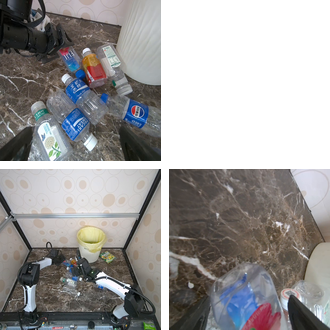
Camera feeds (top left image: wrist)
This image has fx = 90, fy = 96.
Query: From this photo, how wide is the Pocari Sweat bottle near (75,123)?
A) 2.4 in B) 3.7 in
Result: A)
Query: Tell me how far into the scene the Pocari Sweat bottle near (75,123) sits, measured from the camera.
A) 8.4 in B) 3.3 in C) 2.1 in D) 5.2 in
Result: A)
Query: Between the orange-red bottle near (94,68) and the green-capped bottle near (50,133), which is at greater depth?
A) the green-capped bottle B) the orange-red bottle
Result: B)
